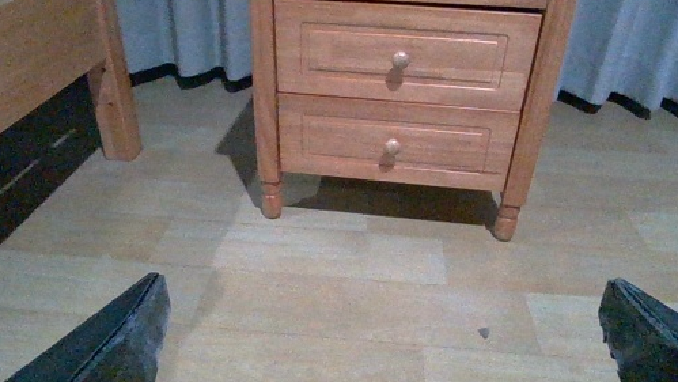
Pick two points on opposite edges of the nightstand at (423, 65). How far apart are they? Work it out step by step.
Real span: about 43.0 cm
Endpoints: (252, 48), (555, 78)
Span in the image = sqrt((555 - 252)^2 + (78 - 48)^2) = 304 px
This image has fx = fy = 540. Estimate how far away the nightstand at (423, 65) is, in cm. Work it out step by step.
Distance = focal length * real span / span in the image = 540 * 43.0 / 304 = 76.4 cm
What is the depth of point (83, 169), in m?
1.129
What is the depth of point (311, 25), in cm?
76.5
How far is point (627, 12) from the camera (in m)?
1.204
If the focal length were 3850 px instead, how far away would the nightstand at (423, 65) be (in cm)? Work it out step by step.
Distance = focal length * real span / span in the image = 3850 * 43.0 / 304 = 544.6 cm
